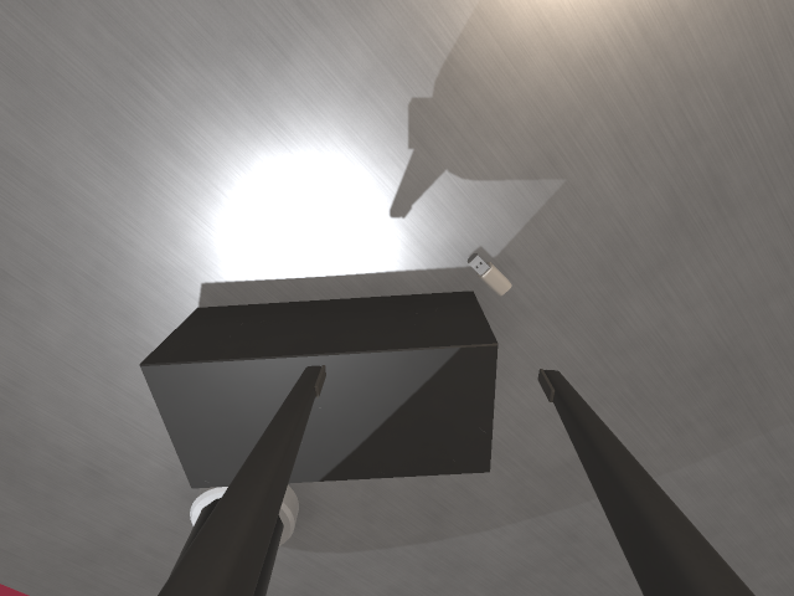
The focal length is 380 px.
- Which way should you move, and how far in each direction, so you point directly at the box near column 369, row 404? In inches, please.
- 1.2 inches to the left, then 2.1 inches down
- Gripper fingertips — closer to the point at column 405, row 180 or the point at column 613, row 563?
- the point at column 405, row 180
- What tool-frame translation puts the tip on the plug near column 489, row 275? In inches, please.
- 1.7 inches to the right, then 0.2 inches up, then 4.0 inches forward
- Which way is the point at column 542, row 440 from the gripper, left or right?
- right
